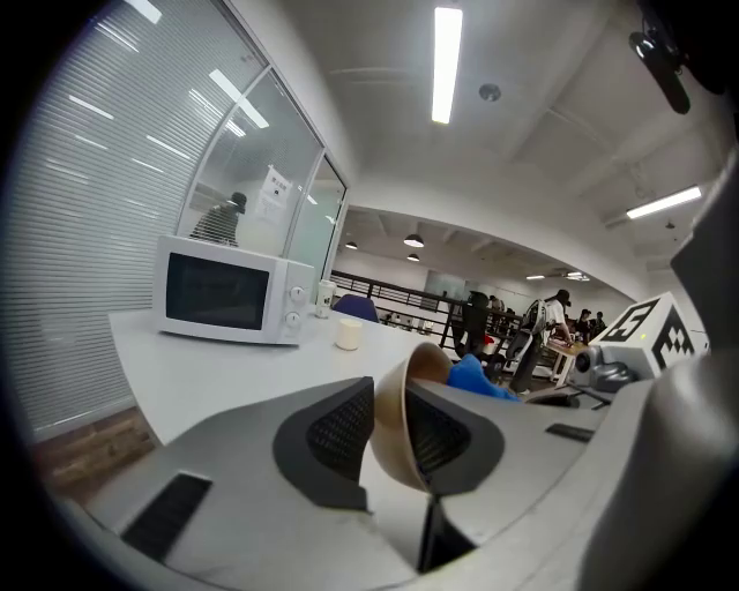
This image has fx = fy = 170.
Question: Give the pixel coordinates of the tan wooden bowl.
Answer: (398, 398)

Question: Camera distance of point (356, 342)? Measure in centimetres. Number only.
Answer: 58.0

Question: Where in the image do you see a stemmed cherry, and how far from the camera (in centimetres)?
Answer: Not found

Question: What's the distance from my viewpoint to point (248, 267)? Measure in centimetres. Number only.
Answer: 36.5

